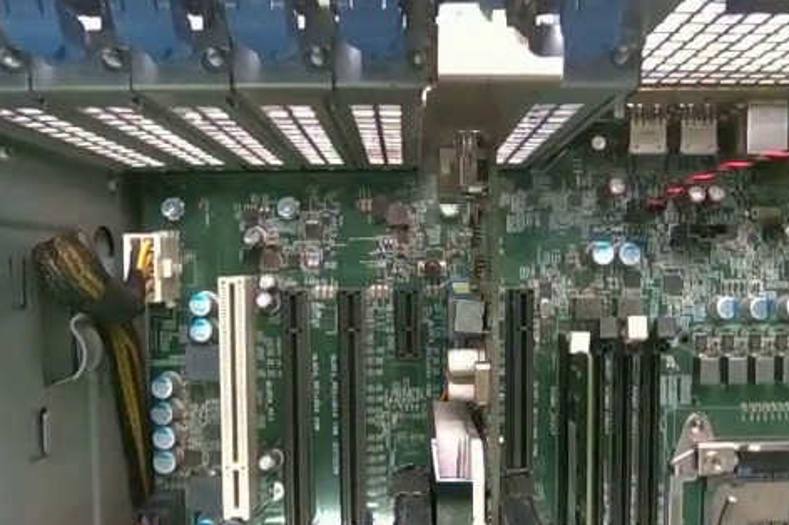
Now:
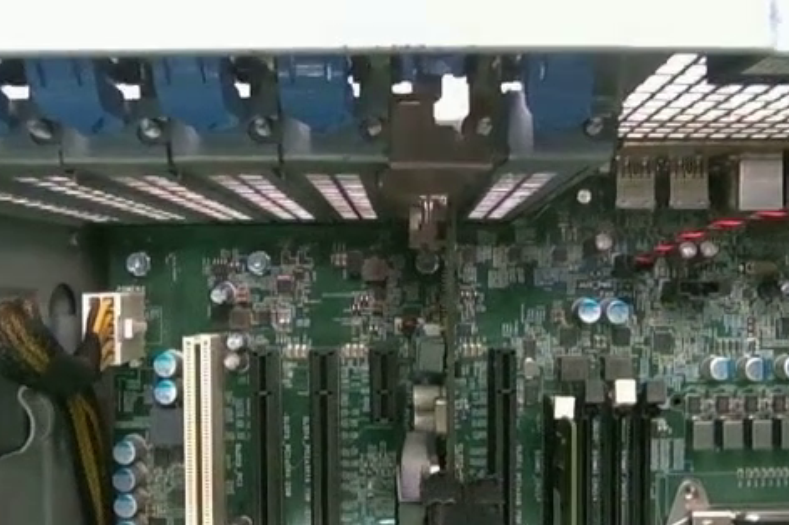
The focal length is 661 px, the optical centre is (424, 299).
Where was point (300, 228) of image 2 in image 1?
[327, 174]
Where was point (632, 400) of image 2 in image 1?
[644, 335]
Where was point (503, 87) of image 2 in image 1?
[538, 20]
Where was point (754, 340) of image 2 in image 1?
[758, 282]
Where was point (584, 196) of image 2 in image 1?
[598, 142]
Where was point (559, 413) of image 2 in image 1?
[574, 348]
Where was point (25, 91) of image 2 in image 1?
[98, 21]
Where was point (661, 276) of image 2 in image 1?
[670, 221]
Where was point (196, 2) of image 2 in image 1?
out of view
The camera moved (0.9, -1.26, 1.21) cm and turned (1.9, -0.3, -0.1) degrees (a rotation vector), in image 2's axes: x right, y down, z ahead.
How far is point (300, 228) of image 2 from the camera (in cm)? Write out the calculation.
In image 1: (327, 174)
Lens distortion: small
Without the rotation = (327, 174) rotated by (-1.9, 0.3, 0.1) degrees = (331, 196)
Shift in y = 196 - 228 = -32 px
Pixels from centre = 196 - 299 = -103 px
Depth = (focal length · move down - pixels from centre · move ahead) / shift = (661 · (-1.26) - (-103) · 1.21) / (-32) = (-832.86 - (-124.63)) / (-32) = -708.23 / (-32) = 22.1 cm
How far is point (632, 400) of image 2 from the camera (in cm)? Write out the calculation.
In image 1: (644, 335)
Lens distortion: small
Without the rotation = (644, 335) rotated by (-1.9, 0.3, 0.1) degrees = (648, 358)
Shift in y = 358 - 400 = -42 px
Pixels from centre = 358 - 299 = 59 px
Depth = (focal length · move down - pixels from centre · move ahead) / shift = (661 · (-1.26) - 59 · 1.21) / (-42) = (-832.86 - 71.39) / (-42) = -904.25 / (-42) = 21.5 cm
